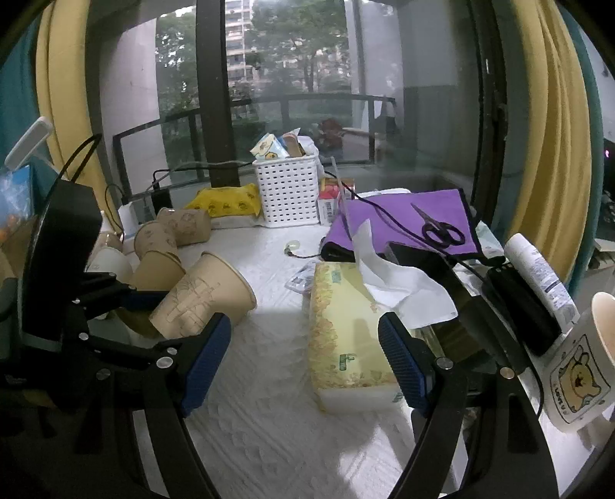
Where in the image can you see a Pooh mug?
(580, 369)

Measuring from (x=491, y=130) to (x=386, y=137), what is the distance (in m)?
0.404

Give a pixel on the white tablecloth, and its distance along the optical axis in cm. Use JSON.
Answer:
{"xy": [268, 403], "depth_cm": 14.7}

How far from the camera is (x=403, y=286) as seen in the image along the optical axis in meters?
0.151

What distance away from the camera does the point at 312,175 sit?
352 mm

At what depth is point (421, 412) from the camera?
58 millimetres

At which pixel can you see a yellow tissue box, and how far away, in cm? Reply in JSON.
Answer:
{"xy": [346, 338], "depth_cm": 14.3}

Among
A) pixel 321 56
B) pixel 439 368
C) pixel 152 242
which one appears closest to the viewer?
pixel 439 368

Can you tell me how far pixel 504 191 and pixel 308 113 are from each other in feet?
2.434

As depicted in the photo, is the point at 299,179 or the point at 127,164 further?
the point at 127,164

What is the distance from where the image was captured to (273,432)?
12.7cm

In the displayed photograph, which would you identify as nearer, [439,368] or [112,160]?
[439,368]

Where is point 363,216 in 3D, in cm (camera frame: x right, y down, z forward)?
(8.2, -4.8, 32.2)

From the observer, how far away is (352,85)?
0.479m

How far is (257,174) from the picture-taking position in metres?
0.351

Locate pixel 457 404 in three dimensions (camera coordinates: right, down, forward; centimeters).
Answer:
(4.6, 4.6, 4.9)

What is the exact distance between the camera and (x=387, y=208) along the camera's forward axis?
1.062 ft

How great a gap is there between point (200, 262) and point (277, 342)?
0.324 feet

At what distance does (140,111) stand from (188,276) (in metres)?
0.530

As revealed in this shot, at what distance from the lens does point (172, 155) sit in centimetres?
49.0
